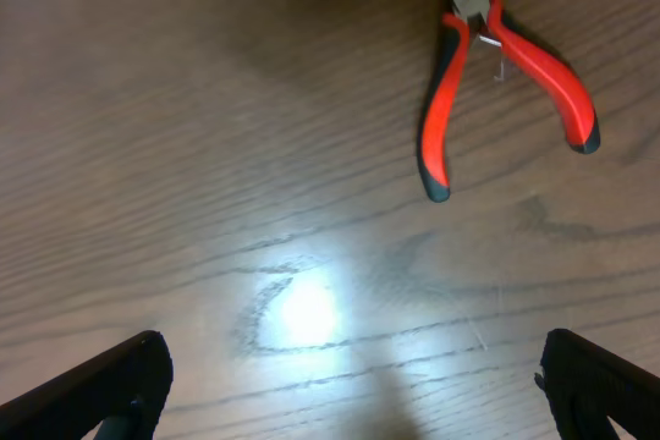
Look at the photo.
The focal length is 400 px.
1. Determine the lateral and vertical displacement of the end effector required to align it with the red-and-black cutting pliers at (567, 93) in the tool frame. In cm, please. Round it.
9 right and 5 up
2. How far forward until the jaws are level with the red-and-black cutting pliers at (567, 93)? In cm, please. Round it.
11
